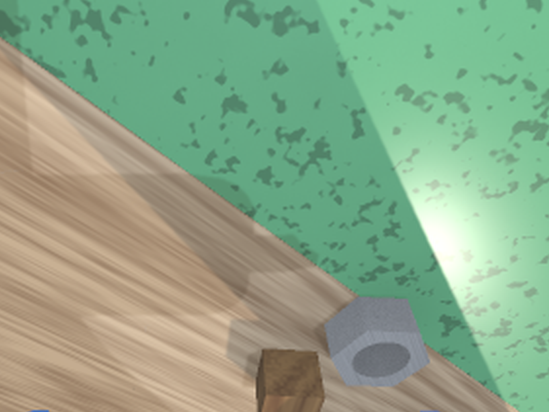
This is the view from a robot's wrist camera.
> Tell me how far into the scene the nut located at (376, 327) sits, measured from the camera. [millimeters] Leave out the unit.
171
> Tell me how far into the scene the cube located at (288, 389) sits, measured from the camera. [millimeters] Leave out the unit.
181
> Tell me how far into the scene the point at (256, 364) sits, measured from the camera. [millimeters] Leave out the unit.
202
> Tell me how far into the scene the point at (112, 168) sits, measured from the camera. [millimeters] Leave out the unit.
145
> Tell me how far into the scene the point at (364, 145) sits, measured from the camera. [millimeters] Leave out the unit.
149
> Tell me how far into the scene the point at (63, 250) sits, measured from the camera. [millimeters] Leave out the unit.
160
